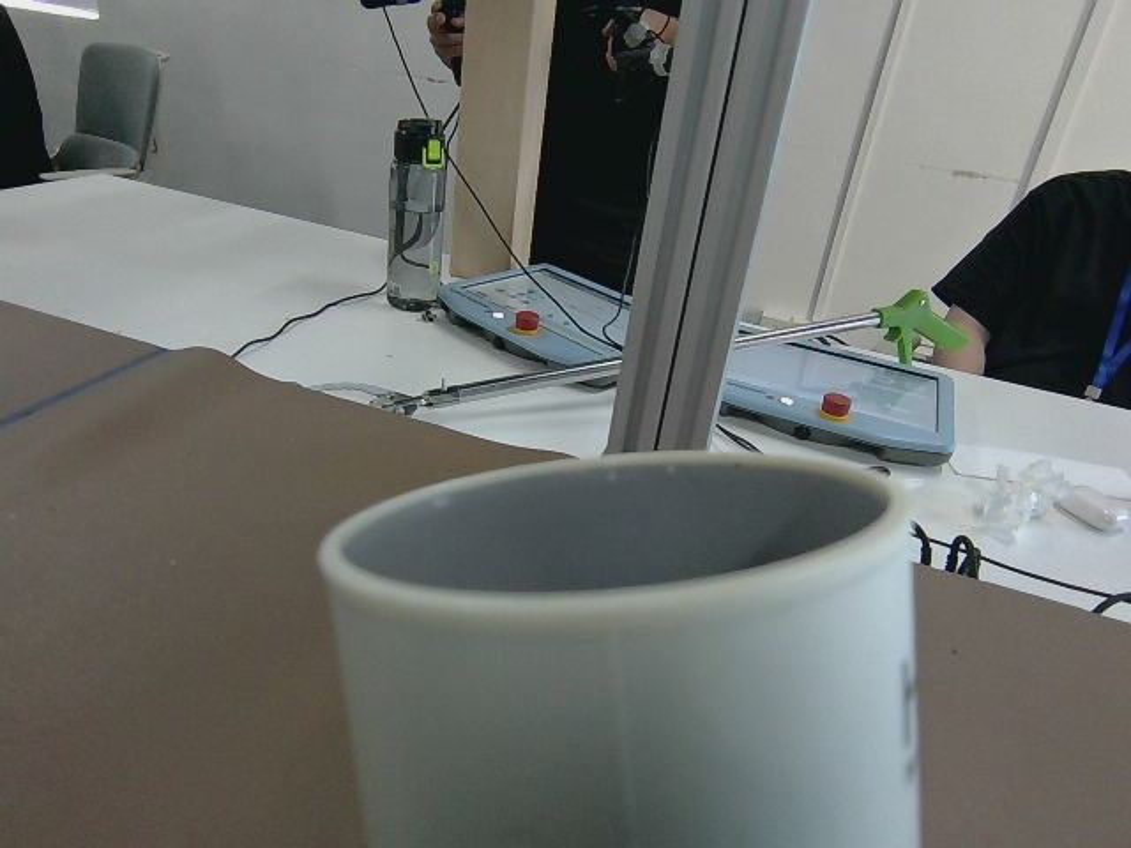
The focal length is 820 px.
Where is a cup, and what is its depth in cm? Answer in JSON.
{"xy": [619, 656], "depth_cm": 10.9}
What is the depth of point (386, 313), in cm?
105.4
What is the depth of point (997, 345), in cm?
141.0
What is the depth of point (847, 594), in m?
0.115
